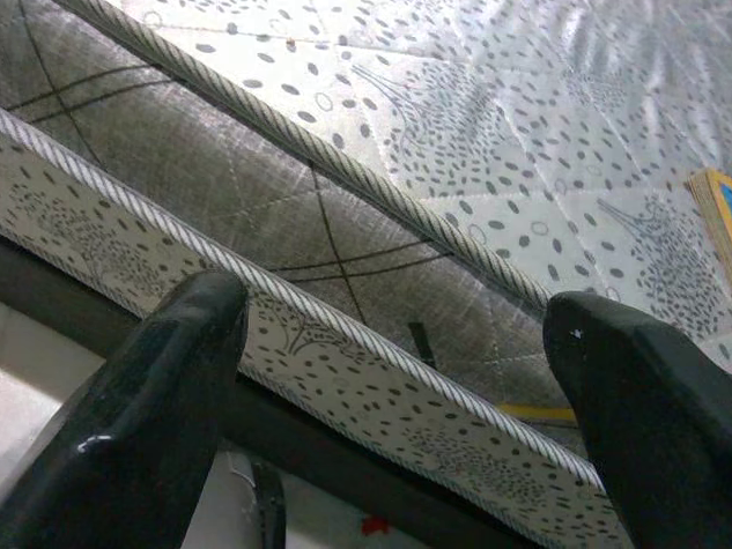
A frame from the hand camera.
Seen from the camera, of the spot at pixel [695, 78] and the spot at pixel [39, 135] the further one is the spot at pixel [695, 78].
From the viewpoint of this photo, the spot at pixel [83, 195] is 25 centimetres away.
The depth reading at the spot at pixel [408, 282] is 22 centimetres.
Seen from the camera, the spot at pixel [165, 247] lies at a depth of 25 centimetres.
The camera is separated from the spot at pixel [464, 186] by 24 centimetres.
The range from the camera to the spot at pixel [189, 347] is 7 centimetres.
